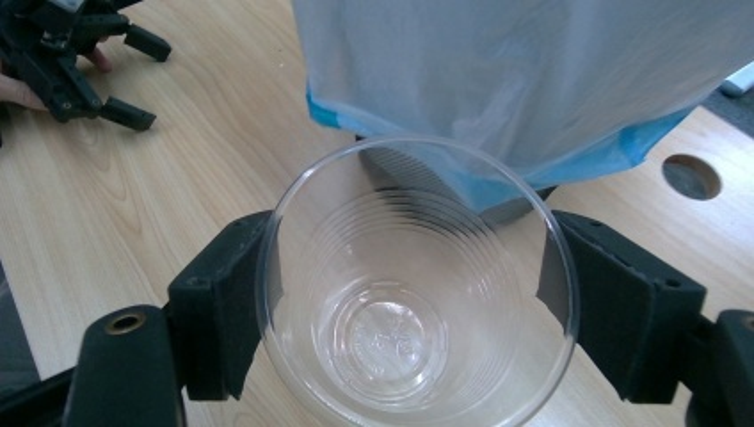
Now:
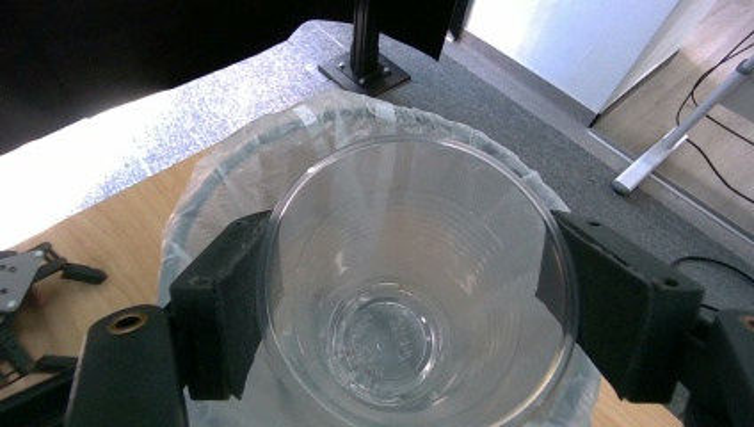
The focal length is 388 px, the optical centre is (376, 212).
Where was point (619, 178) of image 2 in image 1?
[730, 78]
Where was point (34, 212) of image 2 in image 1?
hidden
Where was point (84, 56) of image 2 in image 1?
out of view
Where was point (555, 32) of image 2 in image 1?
out of view
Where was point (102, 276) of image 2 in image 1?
[166, 47]
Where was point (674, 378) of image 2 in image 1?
on the gripper
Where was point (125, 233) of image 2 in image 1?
[190, 21]
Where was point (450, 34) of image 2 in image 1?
out of view
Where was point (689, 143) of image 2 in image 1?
out of view
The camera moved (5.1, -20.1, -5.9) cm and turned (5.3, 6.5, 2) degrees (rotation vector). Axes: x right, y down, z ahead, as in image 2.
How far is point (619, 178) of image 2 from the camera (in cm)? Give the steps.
Match in image 1: (730, 78)
Lens distortion: small
Corrected for the turn = (730, 78) rotated by (-5.3, -6.5, -2) degrees = (645, 117)
Parallax in y = 117 − 178 = -61 px
Pixels from centre = 117 − 212 = -95 px
Depth = (focal length × move down − pixels from centre × move ahead) ÷ parallax = (388 × (-20.1) − (-95) × (-5.9)) ÷ (-61) = (-7798.8 − 560.5) ÷ (-61) = -8359.3 ÷ (-61) = 137.0 cm
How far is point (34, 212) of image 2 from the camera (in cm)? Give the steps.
Match in image 1: hidden, so can't triangulate
Depth ≈ 120.5 cm
